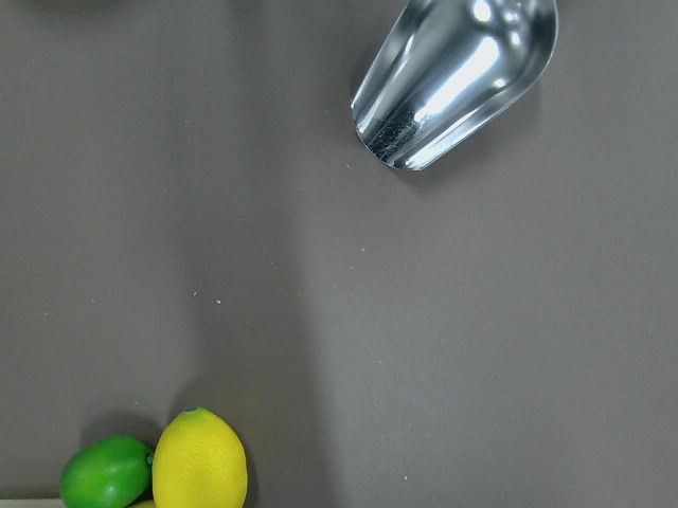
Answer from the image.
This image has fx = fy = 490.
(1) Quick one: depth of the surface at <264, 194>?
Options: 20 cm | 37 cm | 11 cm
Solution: 37 cm
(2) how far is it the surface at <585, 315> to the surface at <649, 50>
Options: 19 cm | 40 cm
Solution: 19 cm
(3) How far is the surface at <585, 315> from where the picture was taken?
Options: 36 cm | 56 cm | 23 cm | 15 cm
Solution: 36 cm
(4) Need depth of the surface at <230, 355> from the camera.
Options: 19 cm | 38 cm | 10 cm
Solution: 38 cm
